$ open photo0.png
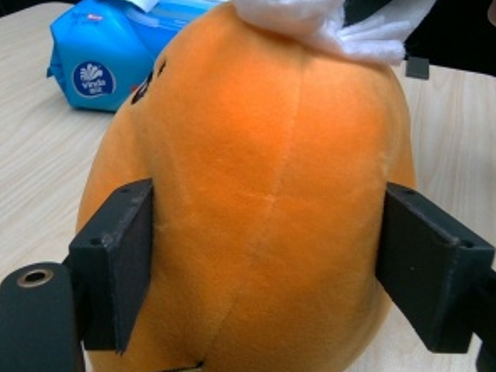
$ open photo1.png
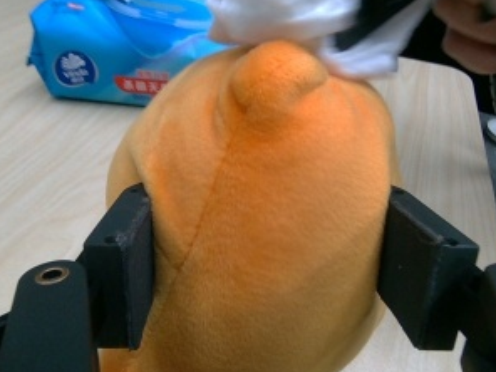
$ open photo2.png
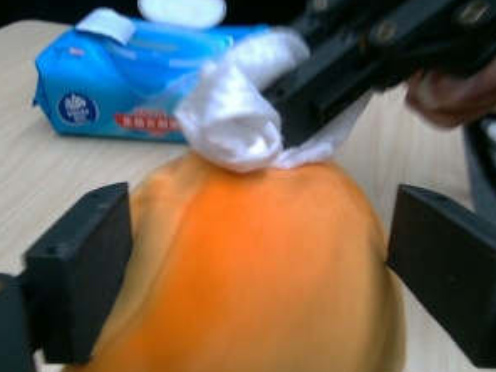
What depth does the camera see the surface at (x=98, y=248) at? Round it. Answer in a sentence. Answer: The depth is 7 cm.
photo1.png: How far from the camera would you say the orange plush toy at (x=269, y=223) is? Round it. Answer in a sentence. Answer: The depth is 8 cm.
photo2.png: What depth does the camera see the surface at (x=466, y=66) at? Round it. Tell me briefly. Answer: About 11 cm from the camera.
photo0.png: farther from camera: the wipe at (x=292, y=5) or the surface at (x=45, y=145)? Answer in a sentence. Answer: That would be the surface at (x=45, y=145).
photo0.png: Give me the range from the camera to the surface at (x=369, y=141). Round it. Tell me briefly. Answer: Somewhere near 8 cm.
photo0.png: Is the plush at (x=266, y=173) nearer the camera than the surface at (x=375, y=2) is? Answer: Yep
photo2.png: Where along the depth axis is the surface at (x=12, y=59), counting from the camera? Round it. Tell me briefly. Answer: 43 cm, roughly.
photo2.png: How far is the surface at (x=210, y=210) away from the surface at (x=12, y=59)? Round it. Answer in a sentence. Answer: The distance is about 46 cm.
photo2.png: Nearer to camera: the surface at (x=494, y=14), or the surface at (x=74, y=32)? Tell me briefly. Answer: The surface at (x=494, y=14), it seems.
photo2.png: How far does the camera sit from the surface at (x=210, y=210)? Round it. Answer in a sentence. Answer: That's 10 cm.
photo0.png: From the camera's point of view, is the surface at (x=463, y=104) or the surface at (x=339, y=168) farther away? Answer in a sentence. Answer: I think the surface at (x=463, y=104).
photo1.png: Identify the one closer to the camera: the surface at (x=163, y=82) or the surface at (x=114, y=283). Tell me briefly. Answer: The surface at (x=114, y=283), I think.
